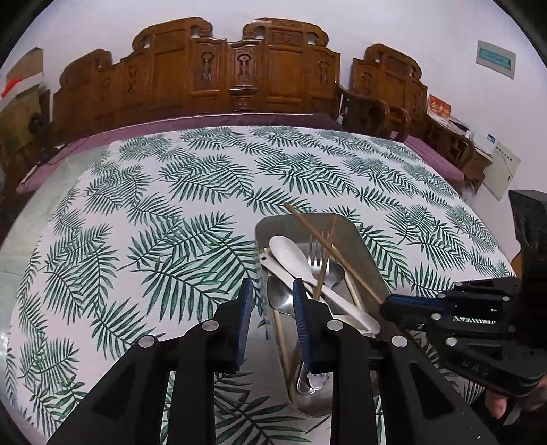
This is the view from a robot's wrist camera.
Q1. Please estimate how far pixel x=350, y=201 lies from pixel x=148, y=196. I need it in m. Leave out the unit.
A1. 0.374

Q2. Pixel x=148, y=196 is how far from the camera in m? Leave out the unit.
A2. 0.344

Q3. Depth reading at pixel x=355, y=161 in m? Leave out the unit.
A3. 0.511

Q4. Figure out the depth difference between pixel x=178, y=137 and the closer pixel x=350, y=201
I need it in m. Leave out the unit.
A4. 0.173

